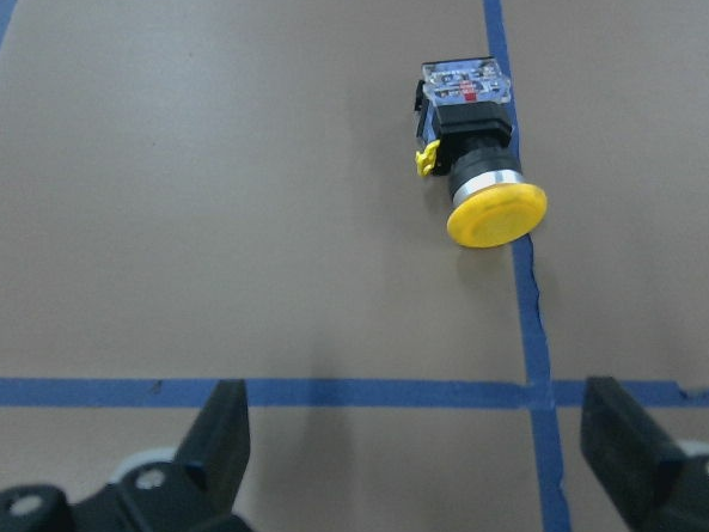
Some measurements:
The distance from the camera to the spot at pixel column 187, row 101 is 25 centimetres.
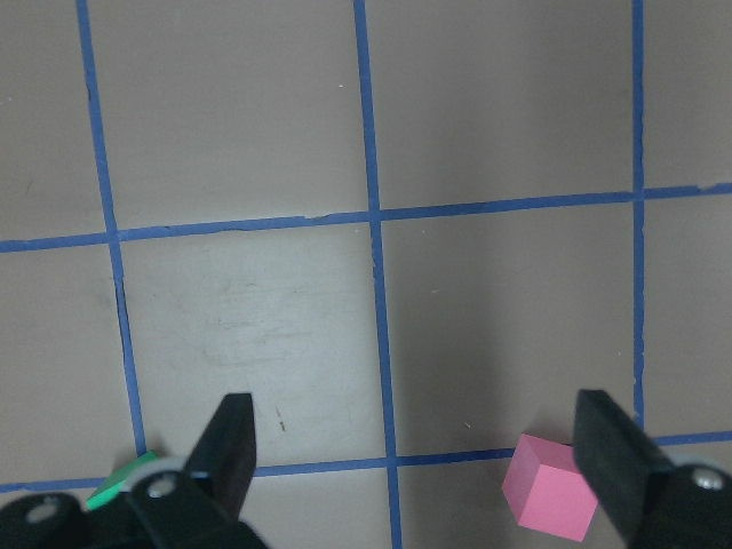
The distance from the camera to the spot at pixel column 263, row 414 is 50 centimetres.
